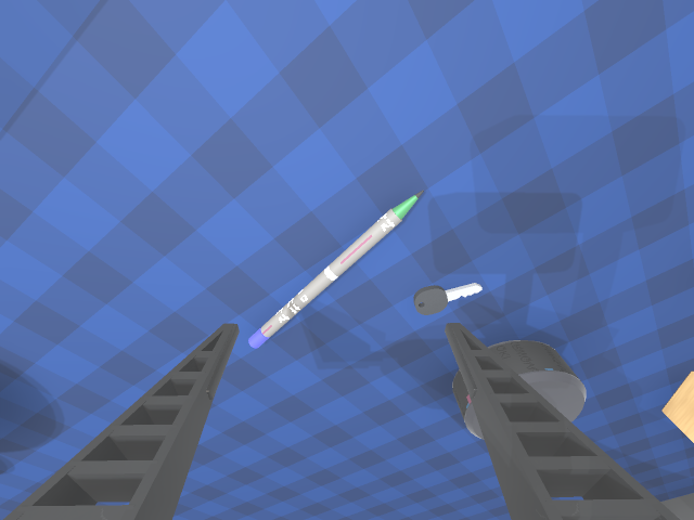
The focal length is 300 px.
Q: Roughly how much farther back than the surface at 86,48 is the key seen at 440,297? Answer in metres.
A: I'd say 0.07 meters.
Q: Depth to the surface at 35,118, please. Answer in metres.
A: The surface at 35,118 sits about 0.13 meters away.
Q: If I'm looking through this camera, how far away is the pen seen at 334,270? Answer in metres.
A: 0.17 meters, roughly.
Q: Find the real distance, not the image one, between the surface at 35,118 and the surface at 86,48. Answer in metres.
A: It comes to 0.04 meters.
